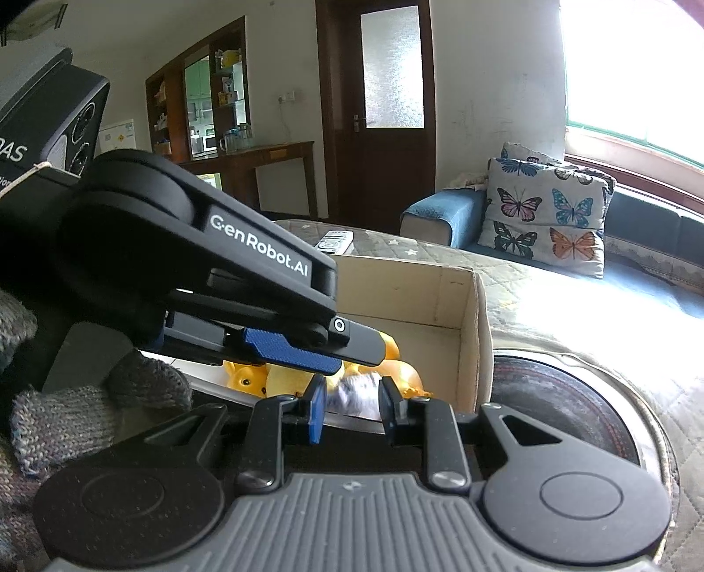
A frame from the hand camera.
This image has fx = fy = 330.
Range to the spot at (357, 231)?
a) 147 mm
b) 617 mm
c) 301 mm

b

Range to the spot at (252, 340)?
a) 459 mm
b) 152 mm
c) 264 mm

b

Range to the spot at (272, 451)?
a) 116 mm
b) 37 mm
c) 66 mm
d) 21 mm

c

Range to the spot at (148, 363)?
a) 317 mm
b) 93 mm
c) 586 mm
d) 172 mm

b

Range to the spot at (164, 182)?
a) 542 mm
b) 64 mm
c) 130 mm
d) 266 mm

b

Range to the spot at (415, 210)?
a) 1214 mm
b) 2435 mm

a

